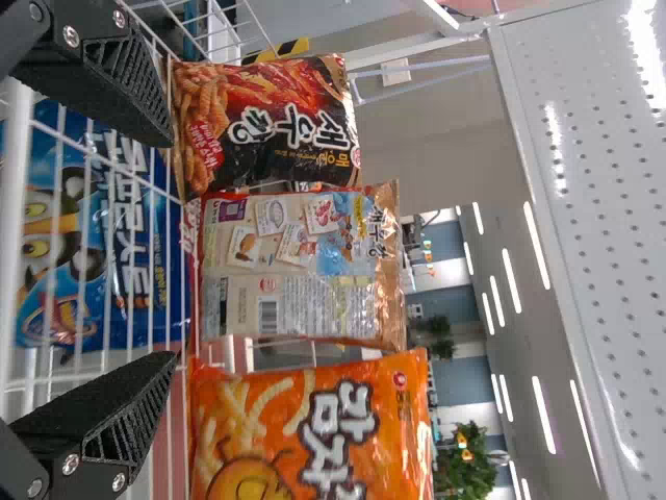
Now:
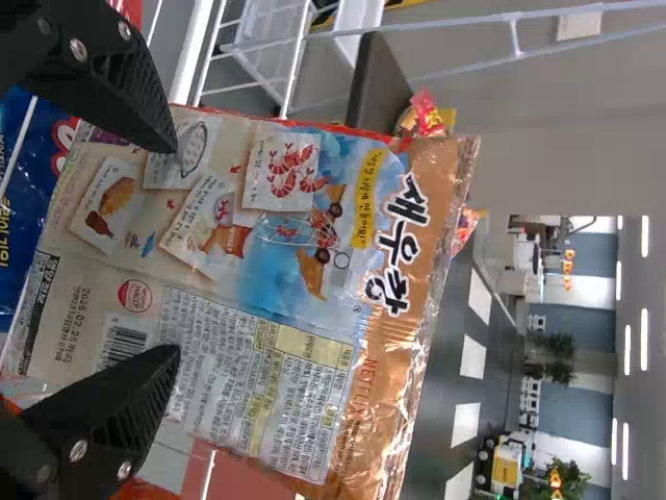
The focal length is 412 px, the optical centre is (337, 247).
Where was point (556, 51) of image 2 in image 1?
[387, 96]
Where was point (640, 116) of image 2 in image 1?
[451, 137]
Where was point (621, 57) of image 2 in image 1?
[429, 98]
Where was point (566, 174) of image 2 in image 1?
[413, 184]
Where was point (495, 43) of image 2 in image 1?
hidden
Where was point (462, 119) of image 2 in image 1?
hidden
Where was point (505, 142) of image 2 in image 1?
[364, 167]
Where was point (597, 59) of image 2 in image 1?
[415, 100]
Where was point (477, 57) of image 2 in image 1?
hidden
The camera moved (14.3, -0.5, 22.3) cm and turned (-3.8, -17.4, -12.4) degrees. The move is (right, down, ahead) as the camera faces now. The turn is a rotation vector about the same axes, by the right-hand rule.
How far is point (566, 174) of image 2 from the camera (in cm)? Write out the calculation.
Same point in image 1: (413, 184)
Lens distortion: small
Corrected for the turn = (413, 184) rotated by (3.8, 17.4, 12.4) degrees = (573, 182)
Disparity in y = 182 - 174 = 8 px, too small to triangulate
Estimated depth: about 144.0 cm
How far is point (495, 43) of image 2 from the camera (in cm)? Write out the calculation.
Same point in image 1: hidden, so can't triangulate
Estimated depth: about 128.7 cm
